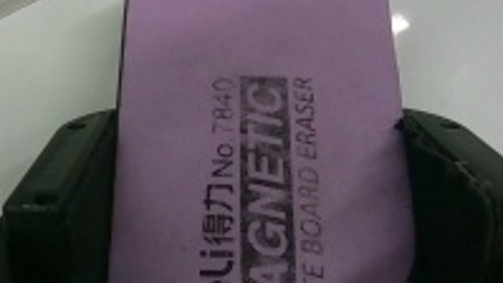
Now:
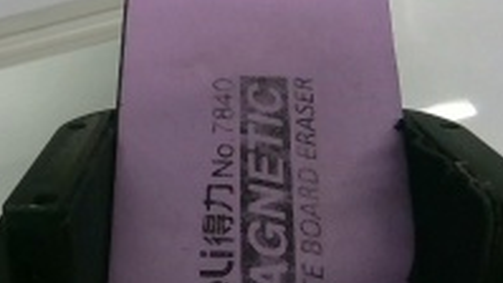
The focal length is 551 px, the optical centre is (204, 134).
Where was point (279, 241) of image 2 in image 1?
moved
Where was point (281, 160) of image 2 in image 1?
moved
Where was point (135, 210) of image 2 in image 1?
moved
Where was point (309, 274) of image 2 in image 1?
moved
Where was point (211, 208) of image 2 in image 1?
moved
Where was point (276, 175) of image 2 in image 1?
moved
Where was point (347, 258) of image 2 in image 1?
moved
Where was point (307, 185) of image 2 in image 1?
moved
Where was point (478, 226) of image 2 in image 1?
on the gripper
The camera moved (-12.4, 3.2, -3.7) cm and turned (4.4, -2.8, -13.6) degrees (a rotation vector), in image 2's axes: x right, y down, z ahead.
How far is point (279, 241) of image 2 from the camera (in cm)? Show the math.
In image 1: it moved, so can't triangulate
Estimated depth ≈ 8.0 cm
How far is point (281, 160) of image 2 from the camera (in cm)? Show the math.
In image 1: it moved, so can't triangulate
Estimated depth ≈ 8.5 cm
